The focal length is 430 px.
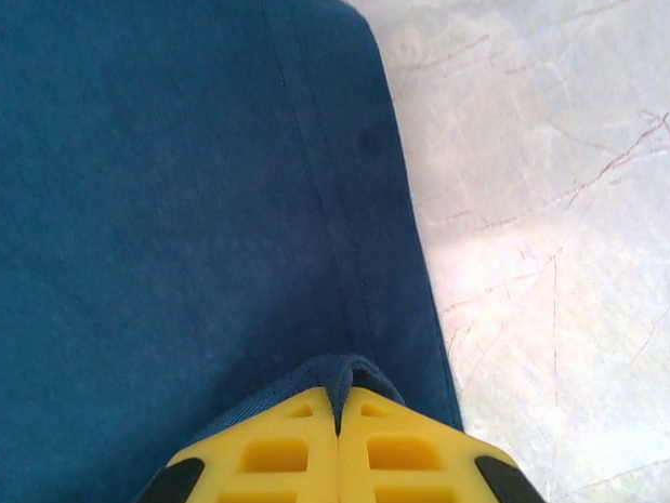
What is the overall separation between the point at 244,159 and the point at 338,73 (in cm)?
3.7

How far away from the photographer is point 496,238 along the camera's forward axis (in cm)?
12.7

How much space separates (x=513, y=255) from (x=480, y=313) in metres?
0.020

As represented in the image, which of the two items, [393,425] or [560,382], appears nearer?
[393,425]

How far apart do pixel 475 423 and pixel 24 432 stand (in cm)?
14.6

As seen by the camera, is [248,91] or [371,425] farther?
[248,91]

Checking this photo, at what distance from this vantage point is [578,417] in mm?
133

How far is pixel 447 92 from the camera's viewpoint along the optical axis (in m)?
0.121

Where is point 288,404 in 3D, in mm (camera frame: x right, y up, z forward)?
(-9, -29, 81)

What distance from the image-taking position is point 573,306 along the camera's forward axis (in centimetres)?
12.9

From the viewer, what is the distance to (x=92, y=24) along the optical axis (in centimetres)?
12.0

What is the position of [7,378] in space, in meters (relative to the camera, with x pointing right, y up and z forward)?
(-0.105, -0.041, 0.134)

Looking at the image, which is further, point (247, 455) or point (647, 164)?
point (647, 164)

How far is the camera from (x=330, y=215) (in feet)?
0.413

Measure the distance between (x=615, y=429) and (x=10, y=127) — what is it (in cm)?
20.7

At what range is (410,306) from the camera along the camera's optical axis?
129mm

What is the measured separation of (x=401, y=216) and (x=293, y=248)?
3.3cm

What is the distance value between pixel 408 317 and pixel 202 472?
0.081 meters

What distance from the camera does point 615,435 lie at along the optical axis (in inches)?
5.27

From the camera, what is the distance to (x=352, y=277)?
128 mm

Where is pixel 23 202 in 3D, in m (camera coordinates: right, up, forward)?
(-0.095, 0.015, 0.127)
